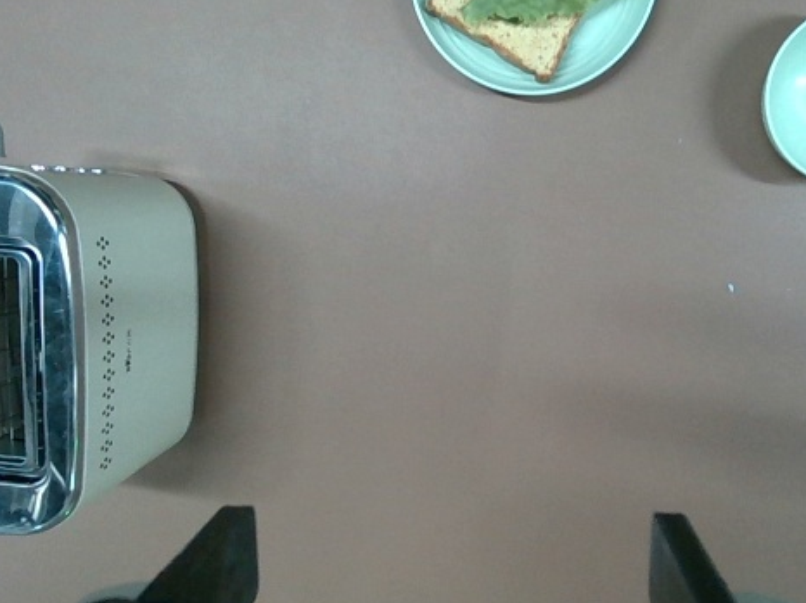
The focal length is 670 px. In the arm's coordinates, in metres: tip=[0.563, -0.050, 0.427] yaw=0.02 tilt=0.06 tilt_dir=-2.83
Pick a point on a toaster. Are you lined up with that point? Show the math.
Toaster: pixel (66, 263)
Going straight down, the gripper lands at: (511, 315)
Error right in the picture ≈ -0.277 m
Error up in the picture ≈ 0.063 m
Picture right, in the arm's axes = (cos(yaw), sin(yaw)) = (cos(0.02), sin(0.02)) = (1.000, 0.020)
Picture up, in the arm's axes = (-sin(yaw), cos(yaw)) = (-0.020, 1.000)
Move = error right × picture right + error up × picture up = -0.277 × (1.000, 0.020) + 0.063 × (-0.020, 1.000) = (-0.278, 0.057) m
Target = tip + move = (0.563, -0.050) + (-0.278, 0.057) = (0.285, 0.007) m
Length of the move = √((-0.278)² + 0.057²) = 0.284 m
Lined up (within 0.02 m)? 0.284 ≥ 0.02, so no
